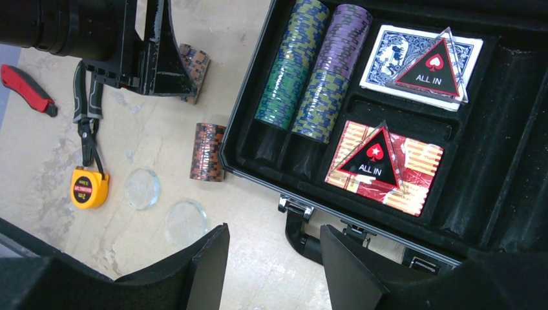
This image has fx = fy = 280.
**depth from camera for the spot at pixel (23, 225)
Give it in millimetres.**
484

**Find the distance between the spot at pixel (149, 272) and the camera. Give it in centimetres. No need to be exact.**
8

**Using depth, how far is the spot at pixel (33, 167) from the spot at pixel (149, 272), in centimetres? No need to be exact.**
57

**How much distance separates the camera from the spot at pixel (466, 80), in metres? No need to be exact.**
0.25

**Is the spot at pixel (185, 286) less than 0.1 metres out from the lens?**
Yep

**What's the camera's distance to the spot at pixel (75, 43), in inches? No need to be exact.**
9

